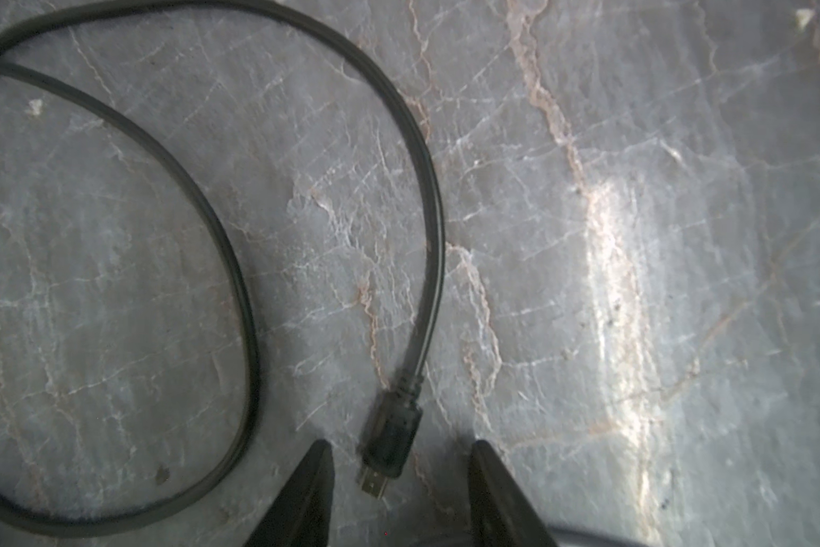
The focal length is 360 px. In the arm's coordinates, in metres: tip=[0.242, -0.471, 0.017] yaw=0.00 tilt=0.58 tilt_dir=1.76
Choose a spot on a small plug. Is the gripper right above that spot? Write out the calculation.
Small plug: at (391, 435)
Spot straight below the gripper: (395, 458)
Error right in the picture ≈ -0.001 m
Error up in the picture ≈ 0.006 m
Picture right, in the arm's axes = (cos(yaw), sin(yaw)) = (cos(0.00), sin(0.00)) = (1.000, 0.000)
Picture up, in the arm's axes = (-sin(yaw), cos(yaw)) = (0.000, 1.000)
Move = error right × picture right + error up × picture up = -0.001 × (1.000, 0.000) + 0.006 × (0.000, 1.000) = (-0.001, 0.006) m
New position = tip + move = (0.242, -0.471) + (-0.001, 0.006) = (0.241, -0.465) m
Length of the move = √((-0.001)² + 0.006²) = 0.006 m
Lined up (within 0.02 m)? 0.006 < 0.02, so yes
